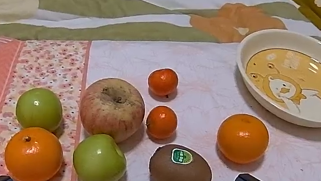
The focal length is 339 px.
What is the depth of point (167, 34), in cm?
83.3
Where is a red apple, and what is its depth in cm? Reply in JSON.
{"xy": [112, 109], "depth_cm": 34.6}
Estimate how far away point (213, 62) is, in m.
0.492
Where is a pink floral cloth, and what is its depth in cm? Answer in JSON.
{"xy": [318, 168], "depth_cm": 35.5}
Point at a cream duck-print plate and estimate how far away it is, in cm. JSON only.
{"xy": [299, 77], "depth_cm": 46.1}
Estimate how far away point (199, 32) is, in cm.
84.4
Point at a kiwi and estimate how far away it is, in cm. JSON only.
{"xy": [180, 166], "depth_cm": 32.2}
